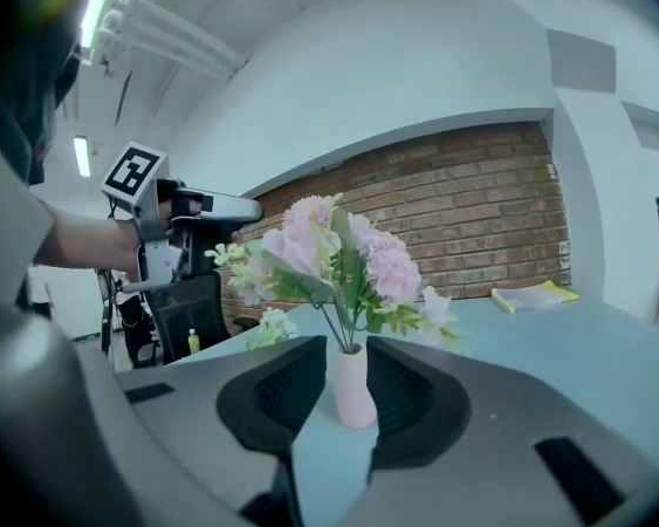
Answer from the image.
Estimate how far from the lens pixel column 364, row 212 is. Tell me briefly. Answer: It's about 74.6 cm away.
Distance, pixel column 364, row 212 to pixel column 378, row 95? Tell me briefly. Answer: Best guess: 49.9 cm.
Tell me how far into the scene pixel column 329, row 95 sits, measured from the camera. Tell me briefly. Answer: 61.8 cm from the camera.
